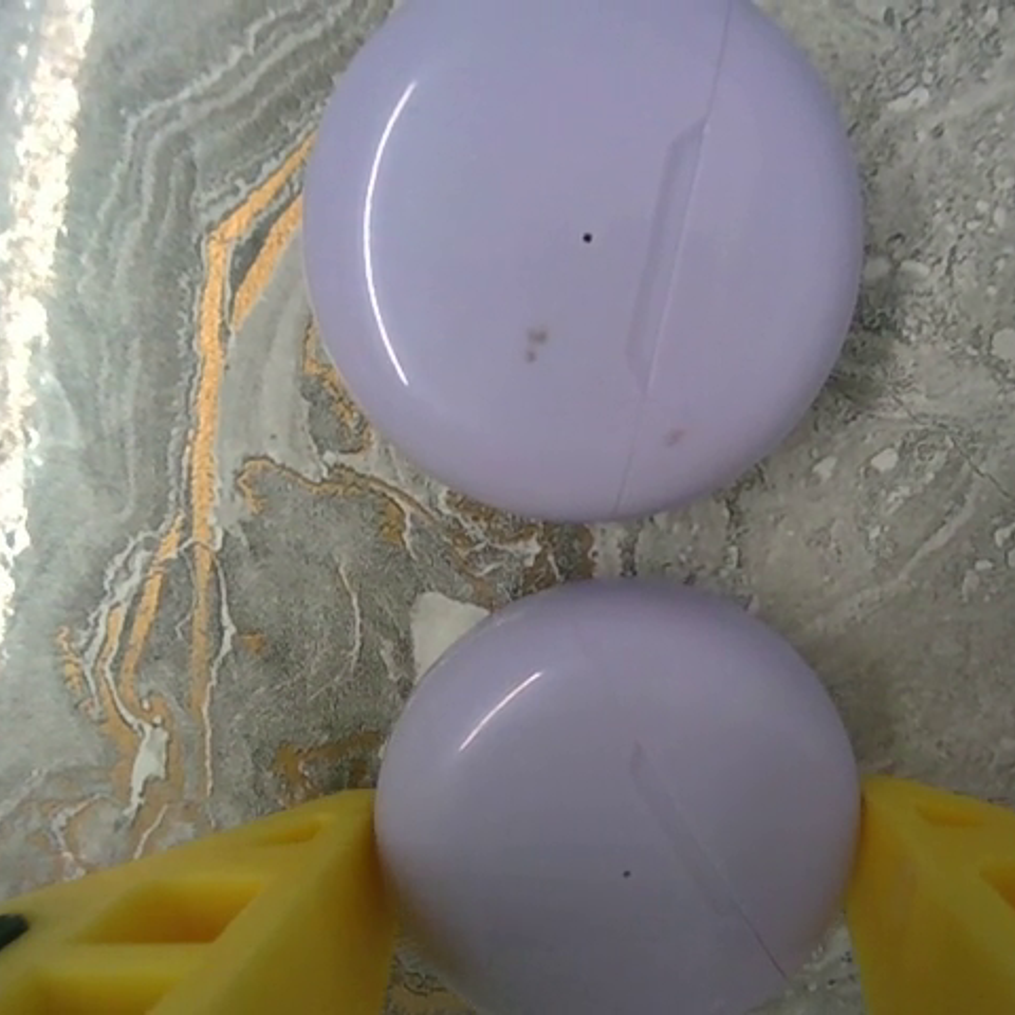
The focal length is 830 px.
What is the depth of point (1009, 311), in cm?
9.0
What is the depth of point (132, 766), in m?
0.093
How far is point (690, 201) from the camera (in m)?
0.067
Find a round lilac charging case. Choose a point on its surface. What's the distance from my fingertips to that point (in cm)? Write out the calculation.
Where the fingertips would meet: pixel (619, 820), depth ≈ 9.4 cm
Round lilac charging case: pixel (586, 206), depth ≈ 6.6 cm
Forward = object depth − fingertip depth = 6.6 − 9.4 = -2.8 cm
Right of the fingertips ≈ -0.3 cm
Down from the fingertips ≈ -6.0 cm
Straight-line distance = √(forward² + right² + down²) = √((-2.8)² + (-0.3)² + (-6.0)²) = 6.6 cm
